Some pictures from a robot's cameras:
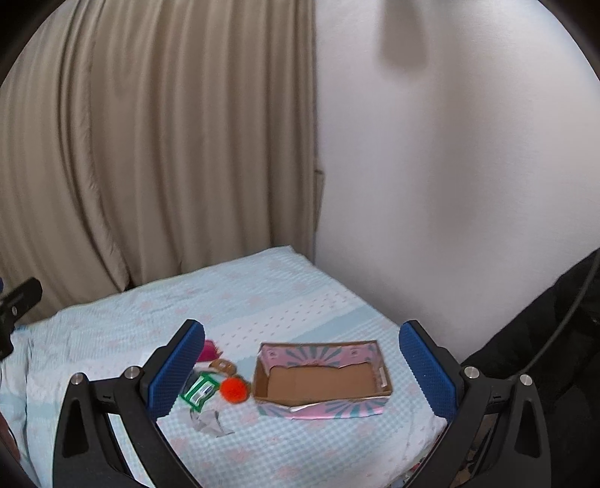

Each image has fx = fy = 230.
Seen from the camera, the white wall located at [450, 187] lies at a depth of fifty-eight centimetres.
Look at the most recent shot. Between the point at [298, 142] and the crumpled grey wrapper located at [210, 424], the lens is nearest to the crumpled grey wrapper located at [210, 424].
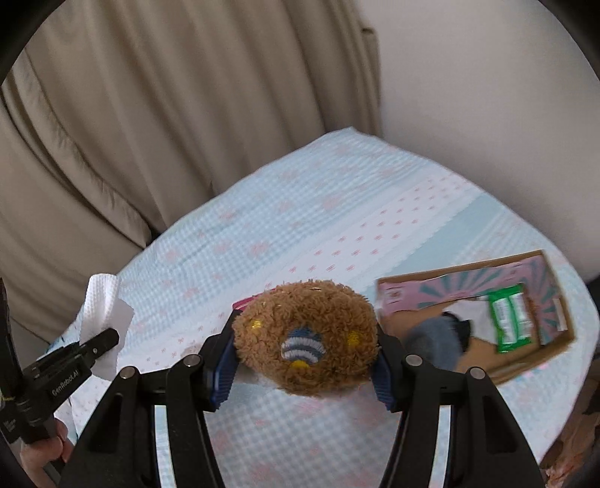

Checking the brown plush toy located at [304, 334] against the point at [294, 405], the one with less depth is the brown plush toy located at [304, 334].
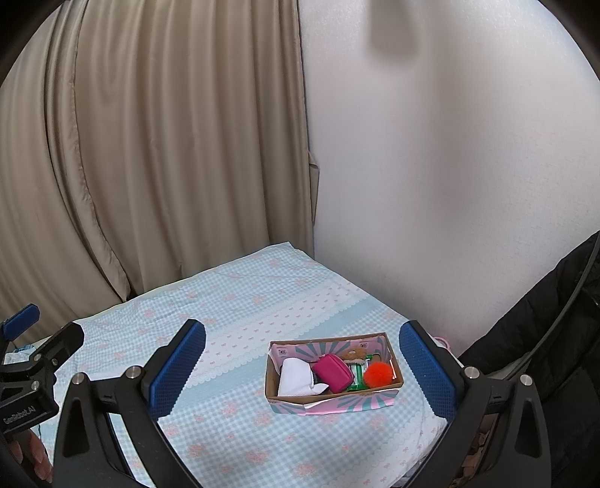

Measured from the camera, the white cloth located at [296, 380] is forty-nine centimetres away.
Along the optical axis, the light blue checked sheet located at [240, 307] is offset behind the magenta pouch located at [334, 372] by thirty-one centimetres.
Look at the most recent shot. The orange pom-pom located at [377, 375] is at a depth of forty-eight centimetres.
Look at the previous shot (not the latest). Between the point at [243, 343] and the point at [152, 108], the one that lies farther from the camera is the point at [152, 108].
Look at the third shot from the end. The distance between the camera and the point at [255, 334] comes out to seventy-two centimetres.
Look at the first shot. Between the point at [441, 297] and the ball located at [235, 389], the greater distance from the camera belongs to the point at [441, 297].
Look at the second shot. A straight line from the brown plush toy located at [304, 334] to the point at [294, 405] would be thirty-one centimetres long.
